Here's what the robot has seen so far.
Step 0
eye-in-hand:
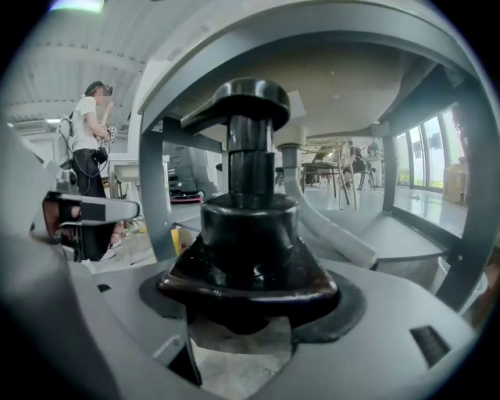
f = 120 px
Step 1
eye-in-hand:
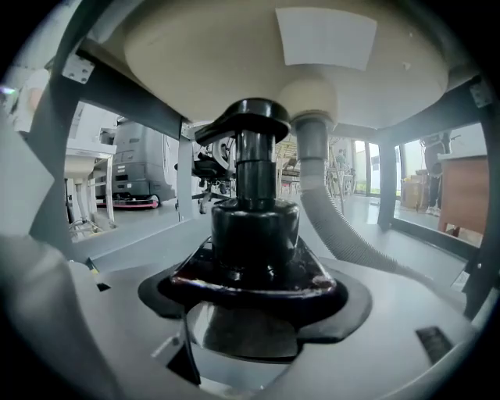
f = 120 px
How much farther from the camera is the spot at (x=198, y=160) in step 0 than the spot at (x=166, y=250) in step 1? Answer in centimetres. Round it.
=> 129 centimetres.
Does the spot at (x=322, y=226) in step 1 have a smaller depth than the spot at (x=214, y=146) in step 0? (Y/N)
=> Y.
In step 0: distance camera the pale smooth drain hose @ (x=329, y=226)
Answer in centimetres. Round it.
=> 17 centimetres.
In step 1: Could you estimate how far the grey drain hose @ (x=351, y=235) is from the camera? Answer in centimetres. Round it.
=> 9 centimetres.
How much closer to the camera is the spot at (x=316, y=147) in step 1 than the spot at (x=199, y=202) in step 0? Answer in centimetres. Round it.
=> 125 centimetres.
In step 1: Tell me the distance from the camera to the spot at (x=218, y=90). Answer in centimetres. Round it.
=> 12 centimetres.
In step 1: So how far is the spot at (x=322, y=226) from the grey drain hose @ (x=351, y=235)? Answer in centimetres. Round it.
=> 3 centimetres.
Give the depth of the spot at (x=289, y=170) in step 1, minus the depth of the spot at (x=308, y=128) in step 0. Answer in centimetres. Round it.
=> 79 centimetres.
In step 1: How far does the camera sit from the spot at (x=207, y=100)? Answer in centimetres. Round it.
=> 14 centimetres.
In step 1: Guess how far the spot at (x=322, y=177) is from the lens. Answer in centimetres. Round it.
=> 12 centimetres.
